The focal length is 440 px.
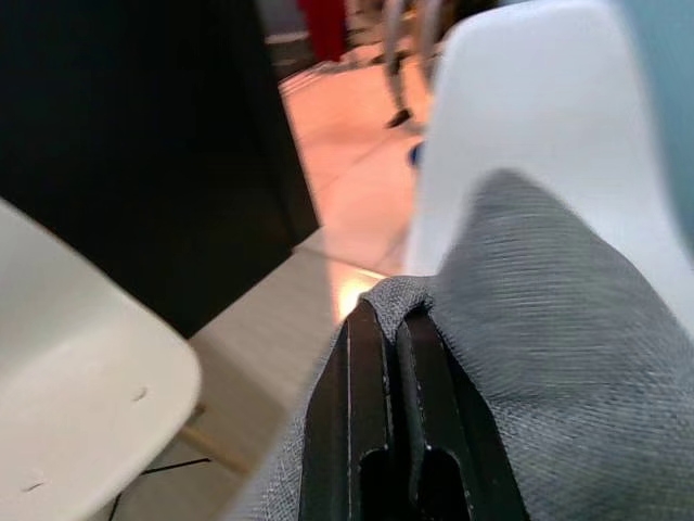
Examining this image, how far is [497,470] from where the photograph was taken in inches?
2.37

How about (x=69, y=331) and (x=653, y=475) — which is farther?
(x=69, y=331)

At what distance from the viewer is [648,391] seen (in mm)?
68

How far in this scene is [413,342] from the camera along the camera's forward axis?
7.7 centimetres

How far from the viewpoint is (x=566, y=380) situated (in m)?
0.072

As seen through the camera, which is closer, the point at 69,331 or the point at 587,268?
the point at 587,268

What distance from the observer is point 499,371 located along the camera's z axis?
75 millimetres

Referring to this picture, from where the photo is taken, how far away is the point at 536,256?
0.085 meters

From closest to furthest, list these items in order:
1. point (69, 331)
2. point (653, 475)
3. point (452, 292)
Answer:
point (653, 475)
point (452, 292)
point (69, 331)

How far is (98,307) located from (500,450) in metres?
0.867

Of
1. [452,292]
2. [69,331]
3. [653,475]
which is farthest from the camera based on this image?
[69,331]

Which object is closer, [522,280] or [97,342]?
[522,280]

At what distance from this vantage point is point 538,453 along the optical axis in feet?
0.227

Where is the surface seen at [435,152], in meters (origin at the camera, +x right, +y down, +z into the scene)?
(0.149, -0.172, 0.746)

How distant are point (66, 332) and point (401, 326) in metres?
0.854

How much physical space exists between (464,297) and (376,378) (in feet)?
0.083

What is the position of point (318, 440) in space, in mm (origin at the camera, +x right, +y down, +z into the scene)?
(-4, 28, 67)

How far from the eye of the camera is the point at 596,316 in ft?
0.246

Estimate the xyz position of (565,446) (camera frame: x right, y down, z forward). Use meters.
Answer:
(0.034, 0.030, 0.068)

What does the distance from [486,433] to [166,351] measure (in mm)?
745

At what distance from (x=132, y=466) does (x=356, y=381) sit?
0.624m

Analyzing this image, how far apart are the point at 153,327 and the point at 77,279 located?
163mm

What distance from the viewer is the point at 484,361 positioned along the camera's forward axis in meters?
0.077
